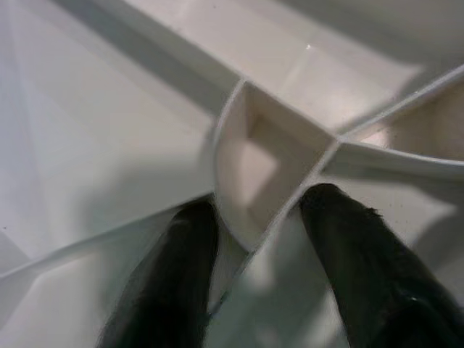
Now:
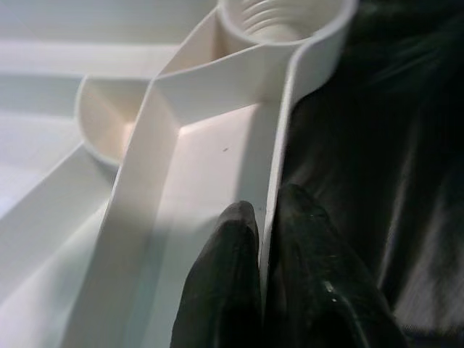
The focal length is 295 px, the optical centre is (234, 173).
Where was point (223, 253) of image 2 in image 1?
on the gripper
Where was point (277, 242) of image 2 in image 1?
on the gripper
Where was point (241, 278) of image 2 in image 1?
on the gripper
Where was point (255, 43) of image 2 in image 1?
out of view
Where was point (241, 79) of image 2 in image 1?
out of view
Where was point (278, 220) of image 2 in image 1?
on the gripper
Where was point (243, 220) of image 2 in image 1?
on the gripper
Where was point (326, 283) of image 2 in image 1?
on the gripper
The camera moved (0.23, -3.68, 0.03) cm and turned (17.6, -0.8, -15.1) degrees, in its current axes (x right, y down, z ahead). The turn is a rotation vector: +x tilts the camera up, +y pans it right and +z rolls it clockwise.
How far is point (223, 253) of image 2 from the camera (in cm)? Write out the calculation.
In image 1: it moves with the camera, so can't triangulate
Depth by eye ≈ 6.6 cm
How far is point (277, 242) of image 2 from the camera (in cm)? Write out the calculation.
In image 1: it moves with the camera, so can't triangulate
Depth by eye ≈ 8.0 cm
